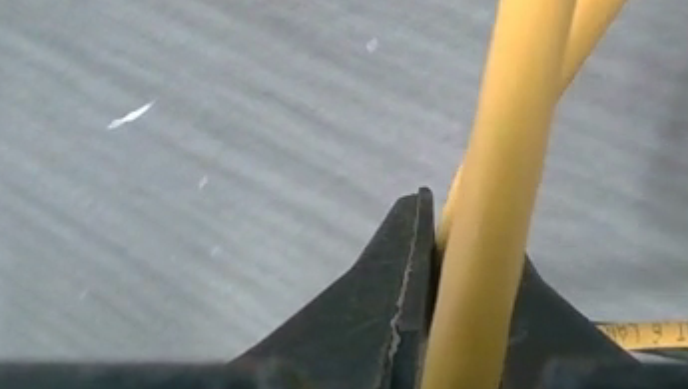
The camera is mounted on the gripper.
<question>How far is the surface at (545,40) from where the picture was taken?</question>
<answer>Roughly 7.2 centimeters</answer>
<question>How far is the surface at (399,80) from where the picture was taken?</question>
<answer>Roughly 26.1 centimeters</answer>
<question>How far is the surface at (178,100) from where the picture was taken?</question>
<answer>Roughly 31.8 centimeters</answer>
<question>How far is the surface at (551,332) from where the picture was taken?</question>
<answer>Roughly 8.7 centimeters</answer>
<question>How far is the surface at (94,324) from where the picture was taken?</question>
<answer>Roughly 36.7 centimeters</answer>
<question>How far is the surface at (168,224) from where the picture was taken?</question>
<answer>Roughly 33.2 centimeters</answer>
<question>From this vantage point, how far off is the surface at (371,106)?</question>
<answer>Roughly 26.9 centimeters</answer>
